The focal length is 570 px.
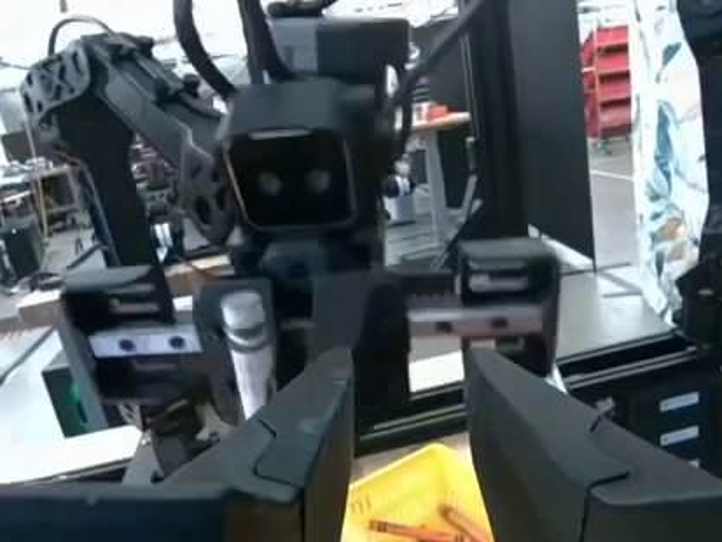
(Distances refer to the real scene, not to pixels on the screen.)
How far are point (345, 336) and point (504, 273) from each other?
2.51 inches

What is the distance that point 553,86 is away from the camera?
3.163 m

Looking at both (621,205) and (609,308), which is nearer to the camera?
(609,308)

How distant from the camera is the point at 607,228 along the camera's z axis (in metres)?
3.623

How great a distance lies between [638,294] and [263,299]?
305.8 cm

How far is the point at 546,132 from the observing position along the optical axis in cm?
333.7

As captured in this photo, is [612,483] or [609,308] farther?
[609,308]

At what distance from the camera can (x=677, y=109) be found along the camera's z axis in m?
2.202

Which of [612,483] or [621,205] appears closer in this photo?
[612,483]

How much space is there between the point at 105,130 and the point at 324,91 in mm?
347

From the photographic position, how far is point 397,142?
0.223m

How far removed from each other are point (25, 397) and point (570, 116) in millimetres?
3322

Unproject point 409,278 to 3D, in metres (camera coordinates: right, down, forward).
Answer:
(0.018, 0.003, 0.207)

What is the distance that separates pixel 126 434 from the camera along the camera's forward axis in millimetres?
699

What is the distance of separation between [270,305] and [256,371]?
0.022 meters

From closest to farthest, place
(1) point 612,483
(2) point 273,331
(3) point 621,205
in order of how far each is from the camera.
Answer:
(1) point 612,483
(2) point 273,331
(3) point 621,205

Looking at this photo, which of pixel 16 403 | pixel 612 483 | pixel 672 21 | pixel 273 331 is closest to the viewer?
pixel 612 483

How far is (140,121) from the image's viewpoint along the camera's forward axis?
0.393 metres

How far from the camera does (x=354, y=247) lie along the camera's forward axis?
21.4 centimetres

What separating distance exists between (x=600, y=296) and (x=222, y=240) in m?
2.946

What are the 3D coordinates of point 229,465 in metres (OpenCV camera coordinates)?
(-0.014, 0.021, 0.062)

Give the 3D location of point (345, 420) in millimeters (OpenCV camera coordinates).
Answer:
(-2, 22, 81)

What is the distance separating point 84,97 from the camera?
44.6cm
